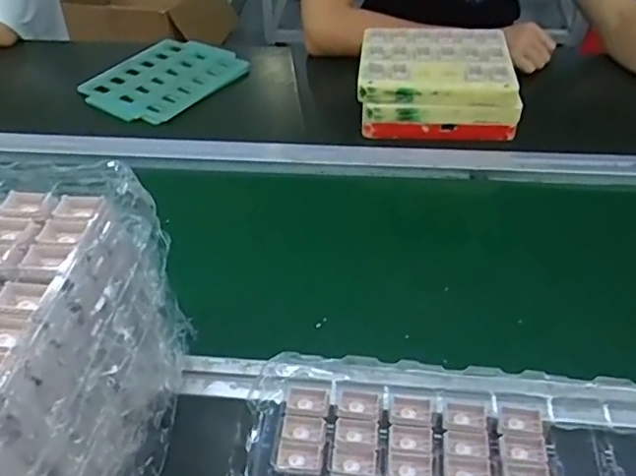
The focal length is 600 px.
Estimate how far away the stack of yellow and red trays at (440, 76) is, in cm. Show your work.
Opposite edges: (357, 83), (519, 83)
True size ≈ 22.4 cm
Size in pixels = 519 - 357 = 162 px
Depth = focal length × true size / size in pixels = 600 × 22.4 / 162 = 83.0 cm
